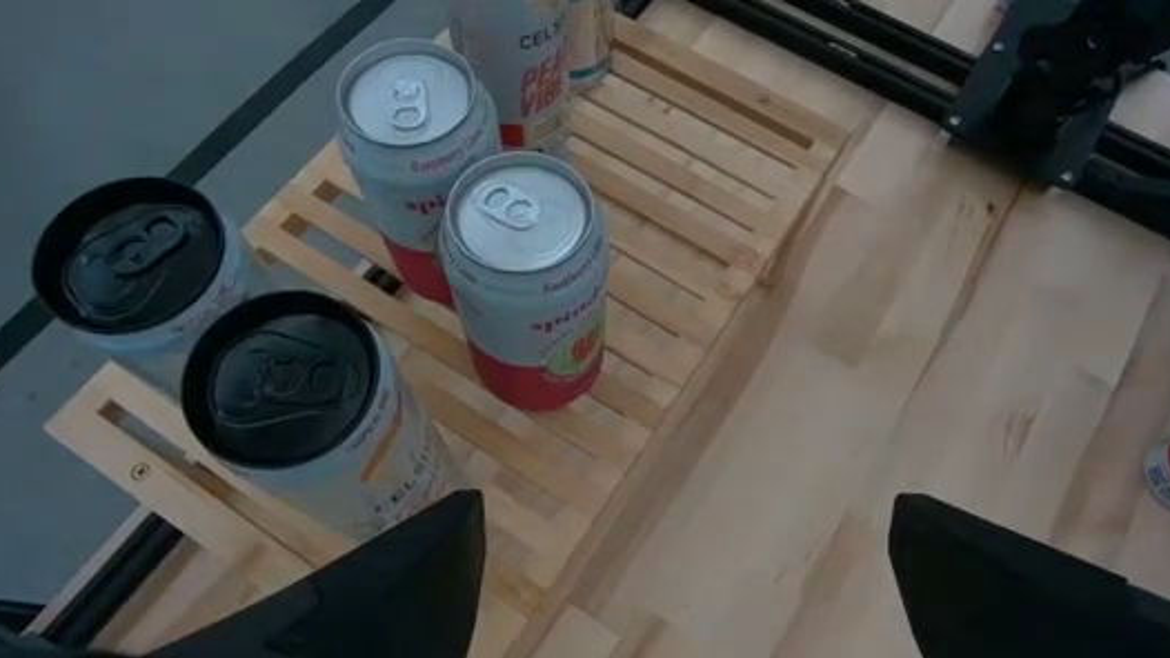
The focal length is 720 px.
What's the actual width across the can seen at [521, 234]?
5.9cm
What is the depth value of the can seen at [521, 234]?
26.1cm
